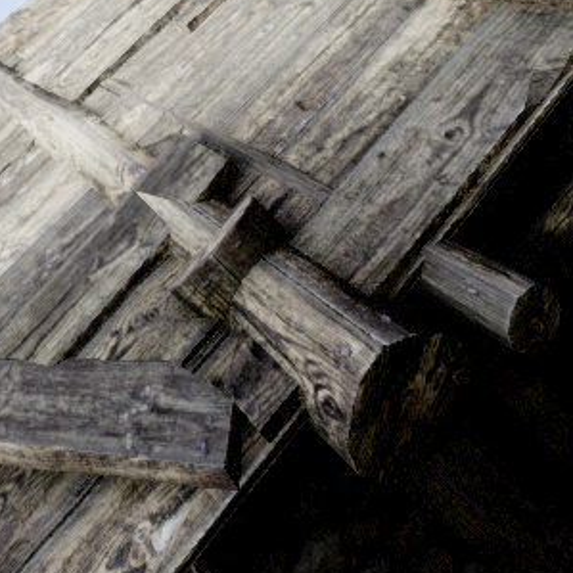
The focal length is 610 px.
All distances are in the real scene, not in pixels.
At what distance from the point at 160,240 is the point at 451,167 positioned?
1.52 m

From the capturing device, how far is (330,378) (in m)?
2.14

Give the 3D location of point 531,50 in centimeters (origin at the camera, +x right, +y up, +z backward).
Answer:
(113, 109, -258)

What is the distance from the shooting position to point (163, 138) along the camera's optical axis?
397 centimetres

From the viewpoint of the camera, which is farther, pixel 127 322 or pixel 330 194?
pixel 127 322

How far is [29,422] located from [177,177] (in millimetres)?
1347

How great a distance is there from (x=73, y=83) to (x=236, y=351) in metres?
3.63

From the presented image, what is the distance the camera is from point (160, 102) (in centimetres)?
427

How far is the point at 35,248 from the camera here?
13.2 ft

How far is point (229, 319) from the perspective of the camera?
8.95 feet

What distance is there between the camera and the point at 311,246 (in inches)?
105

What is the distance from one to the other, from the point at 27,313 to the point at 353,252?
6.34 feet

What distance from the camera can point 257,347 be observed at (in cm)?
252

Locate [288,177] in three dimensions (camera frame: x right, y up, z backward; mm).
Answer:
(17, 565, -3076)

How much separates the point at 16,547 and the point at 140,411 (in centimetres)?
69

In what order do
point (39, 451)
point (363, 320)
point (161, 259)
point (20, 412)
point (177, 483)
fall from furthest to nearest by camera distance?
1. point (161, 259)
2. point (20, 412)
3. point (39, 451)
4. point (177, 483)
5. point (363, 320)

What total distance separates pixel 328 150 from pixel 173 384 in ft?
4.32

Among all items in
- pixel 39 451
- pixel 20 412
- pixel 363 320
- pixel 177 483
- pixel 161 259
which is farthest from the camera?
pixel 161 259

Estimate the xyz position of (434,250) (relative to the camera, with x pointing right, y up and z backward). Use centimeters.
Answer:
(58, 15, -236)

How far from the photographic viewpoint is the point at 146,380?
276 centimetres

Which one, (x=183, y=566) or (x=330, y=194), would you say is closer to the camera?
(x=183, y=566)

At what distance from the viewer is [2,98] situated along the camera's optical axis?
5637 millimetres

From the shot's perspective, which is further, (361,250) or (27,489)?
(27,489)
